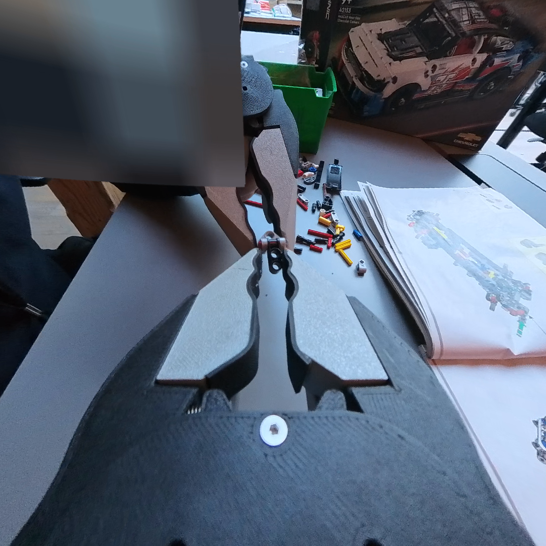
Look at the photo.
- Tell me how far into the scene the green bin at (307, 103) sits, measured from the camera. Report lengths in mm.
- The camera is 380 millimeters from the green bin at (307, 103).
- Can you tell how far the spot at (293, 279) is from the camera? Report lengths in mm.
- I'd say 105 millimeters.
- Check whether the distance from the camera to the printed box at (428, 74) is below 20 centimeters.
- No
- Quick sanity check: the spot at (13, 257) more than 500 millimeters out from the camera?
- No
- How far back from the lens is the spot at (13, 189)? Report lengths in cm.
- About 23.1 centimeters.
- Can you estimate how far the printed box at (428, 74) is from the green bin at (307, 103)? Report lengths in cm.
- Best guess: 29.9 centimeters.
